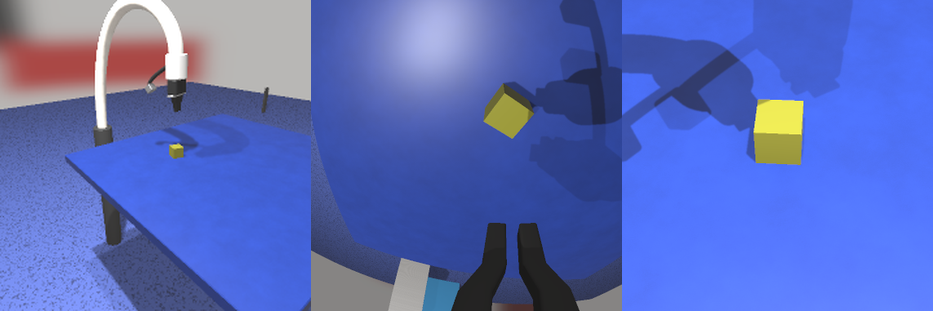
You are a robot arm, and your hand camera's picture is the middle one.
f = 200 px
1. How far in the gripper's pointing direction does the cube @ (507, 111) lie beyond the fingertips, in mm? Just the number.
134
